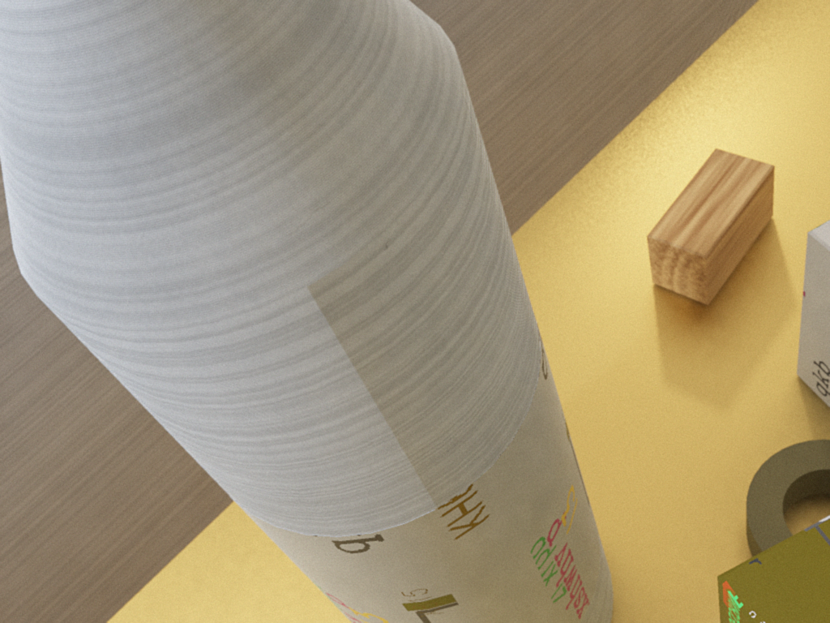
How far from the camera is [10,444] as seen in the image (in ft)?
1.963

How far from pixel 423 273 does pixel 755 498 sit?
0.704 feet

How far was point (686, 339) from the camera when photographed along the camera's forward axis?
0.386 m

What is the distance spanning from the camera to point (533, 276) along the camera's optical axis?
43.0 centimetres

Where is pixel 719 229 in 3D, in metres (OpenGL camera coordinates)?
(0.126, 0.034, -0.374)

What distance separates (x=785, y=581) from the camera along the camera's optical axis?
17.3 cm

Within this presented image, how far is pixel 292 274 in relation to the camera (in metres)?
0.137

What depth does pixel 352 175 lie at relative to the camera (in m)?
0.137

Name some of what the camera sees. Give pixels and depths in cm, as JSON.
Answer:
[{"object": "block", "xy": [712, 225], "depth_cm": 37.7}]

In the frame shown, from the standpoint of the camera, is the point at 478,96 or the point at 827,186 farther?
the point at 478,96

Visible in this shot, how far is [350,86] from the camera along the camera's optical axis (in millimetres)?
136

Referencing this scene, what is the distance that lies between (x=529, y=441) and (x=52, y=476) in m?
0.515

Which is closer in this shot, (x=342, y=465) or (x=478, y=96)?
(x=342, y=465)

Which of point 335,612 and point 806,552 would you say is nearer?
point 806,552

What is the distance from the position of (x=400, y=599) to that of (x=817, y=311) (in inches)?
7.31

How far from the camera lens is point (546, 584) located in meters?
0.252

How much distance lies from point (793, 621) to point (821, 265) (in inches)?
6.42

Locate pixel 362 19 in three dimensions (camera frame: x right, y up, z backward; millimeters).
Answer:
(-8, 45, -141)
